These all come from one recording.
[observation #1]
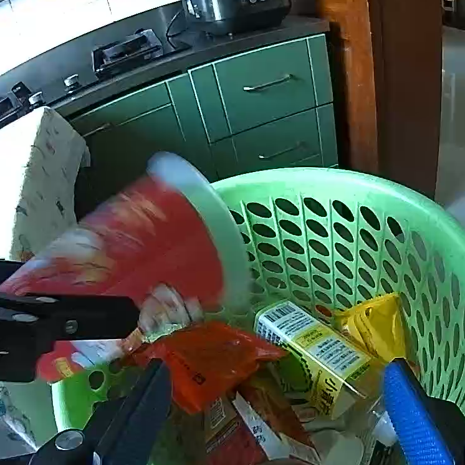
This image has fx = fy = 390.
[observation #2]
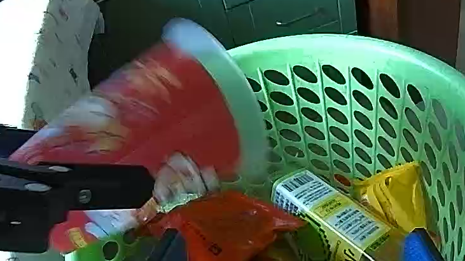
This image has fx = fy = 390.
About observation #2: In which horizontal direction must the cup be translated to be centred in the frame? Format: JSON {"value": "right"}
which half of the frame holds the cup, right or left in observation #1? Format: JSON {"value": "left"}
